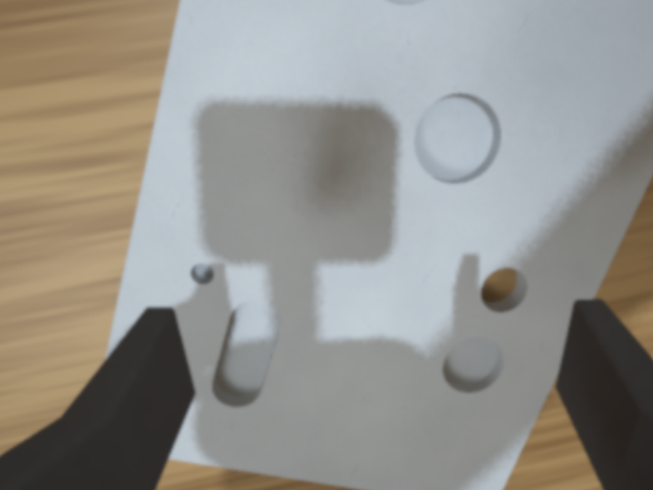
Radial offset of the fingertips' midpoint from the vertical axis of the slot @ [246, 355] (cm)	4.8
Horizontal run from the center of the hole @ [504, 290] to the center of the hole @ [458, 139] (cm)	5.3
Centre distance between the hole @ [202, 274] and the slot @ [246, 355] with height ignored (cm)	3.1
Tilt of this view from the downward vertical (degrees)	19
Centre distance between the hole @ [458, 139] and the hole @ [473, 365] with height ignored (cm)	7.8
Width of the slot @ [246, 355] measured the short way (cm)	1.6
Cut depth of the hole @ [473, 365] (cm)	0.5
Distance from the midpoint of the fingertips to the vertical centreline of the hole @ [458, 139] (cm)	4.7
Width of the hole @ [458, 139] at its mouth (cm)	2.7
